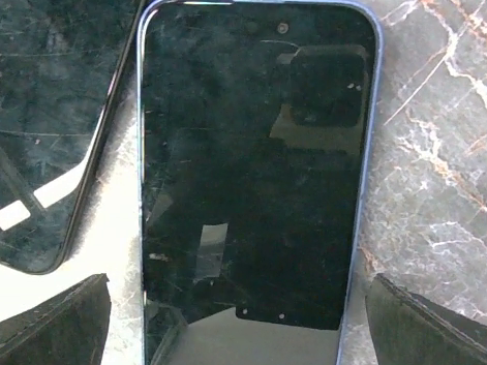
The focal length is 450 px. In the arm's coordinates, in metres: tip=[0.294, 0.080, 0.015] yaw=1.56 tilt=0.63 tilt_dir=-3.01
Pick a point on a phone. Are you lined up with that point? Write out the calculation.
Phone: at (257, 64)
Going straight down, the gripper lands at: (237, 279)
Offset right in the picture ~ 0.006 m
Offset up in the picture ~ 0.068 m
Picture right, in the arm's axes = (cos(yaw), sin(yaw)) = (cos(1.56), sin(1.56)) = (0.011, 1.000)
Picture up, in the arm's axes = (-sin(yaw), cos(yaw)) = (-1.000, 0.011)
Move = offset right * picture right + offset up * picture up = 0.006 * (0.011, 1.000) + 0.068 * (-1.000, 0.011) = (-0.068, 0.007) m
New position = tip + move = (0.294, 0.080) + (-0.068, 0.007) = (0.226, 0.087) m
Length of the move = sqrt((-0.068)**2 + 0.007**2) = 0.068 m
Lined up (within 0.02 m)? 0.068 >= 0.02, so no
